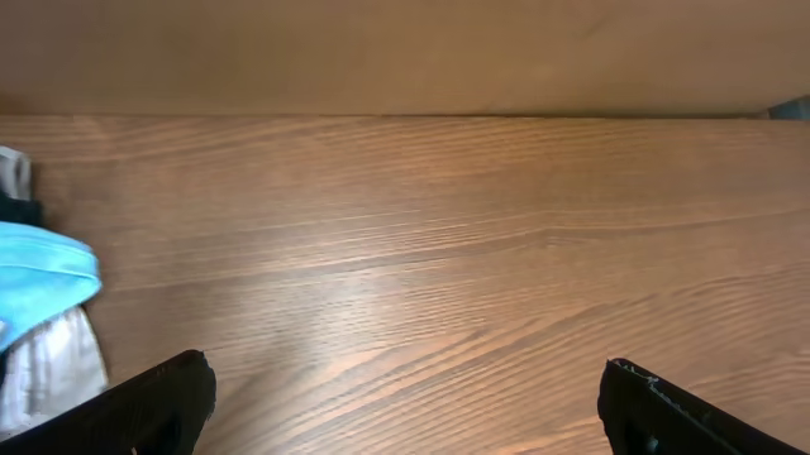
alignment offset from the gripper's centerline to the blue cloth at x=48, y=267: Left 9.1 inches, then down 2.6 inches.
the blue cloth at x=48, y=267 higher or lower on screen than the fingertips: Higher.
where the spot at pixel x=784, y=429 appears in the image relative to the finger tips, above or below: Below.
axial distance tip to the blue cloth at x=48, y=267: 6.1 inches.
